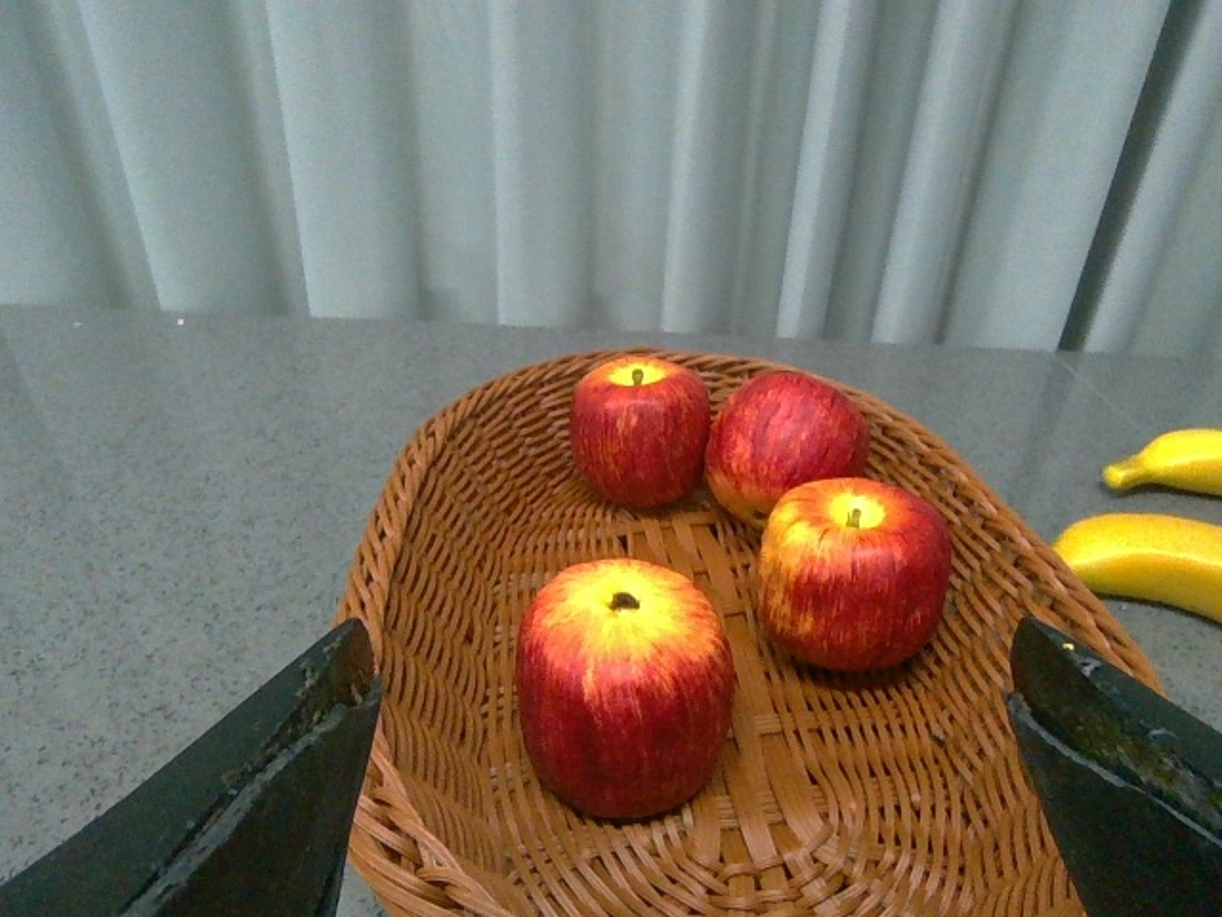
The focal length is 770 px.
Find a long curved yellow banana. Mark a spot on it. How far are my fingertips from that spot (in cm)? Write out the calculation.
Where the fingertips would meet: pixel (677, 630), depth ≈ 10.2 cm
Long curved yellow banana: pixel (1131, 554), depth ≈ 34.3 cm
Ahead = object depth - fingertip depth = 34.3 - 10.2 = 24.1 cm
Right of the fingertips ≈ 22.8 cm
Down from the fingertips ≈ 1.7 cm
Straight-line distance = √(ahead² + right² + down²) = √(24.1² + 22.8² + 1.7²) = 33.2 cm
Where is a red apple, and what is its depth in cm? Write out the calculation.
Location: (625, 667)
Edges: (625, 560), (625, 818)
Size in pixels = 818 - 560 = 258 px
True size ≈ 7.7 cm
Distance = focal length × true size / size in pixels = 770 × 7.7 / 258 = 23.0 cm
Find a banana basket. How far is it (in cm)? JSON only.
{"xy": [867, 793], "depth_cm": 24.4}
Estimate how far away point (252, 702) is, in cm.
7.9
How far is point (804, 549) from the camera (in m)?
0.26
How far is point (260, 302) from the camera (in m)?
0.70
